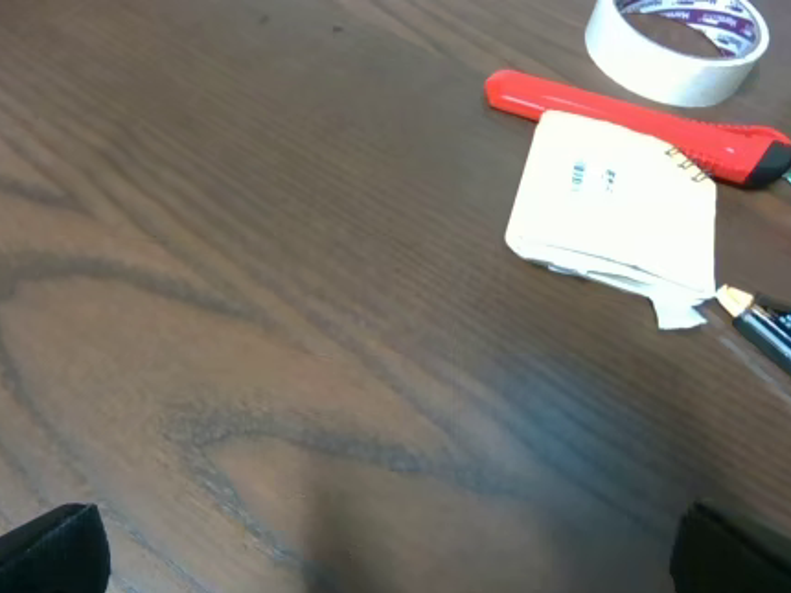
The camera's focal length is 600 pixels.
The white tape roll at (679,80) sits 30 centimeters from the gripper's fingertips.
